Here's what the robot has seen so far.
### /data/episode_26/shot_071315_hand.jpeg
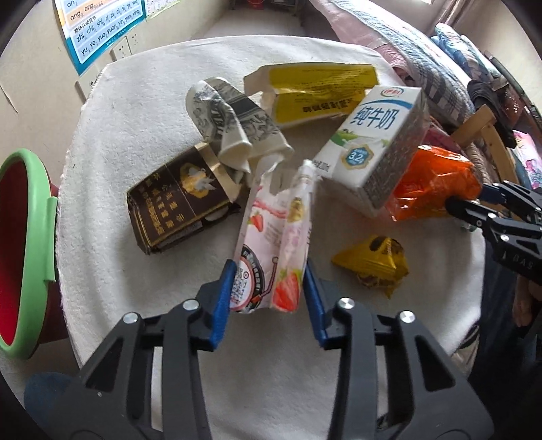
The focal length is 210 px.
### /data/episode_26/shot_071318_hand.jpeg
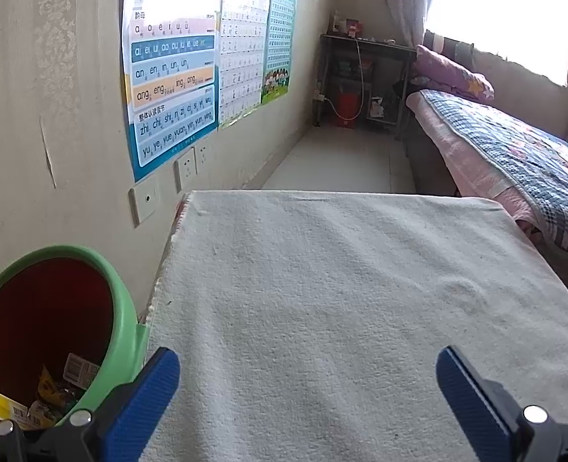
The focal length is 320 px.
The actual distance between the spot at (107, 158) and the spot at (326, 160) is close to 55.5 inches.
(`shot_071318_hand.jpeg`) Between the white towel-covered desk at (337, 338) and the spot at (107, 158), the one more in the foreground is the white towel-covered desk at (337, 338).
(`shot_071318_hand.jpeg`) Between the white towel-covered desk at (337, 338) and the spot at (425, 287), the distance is 5.0 inches.
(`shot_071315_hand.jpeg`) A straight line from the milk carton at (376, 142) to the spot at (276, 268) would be 4.0 inches long.
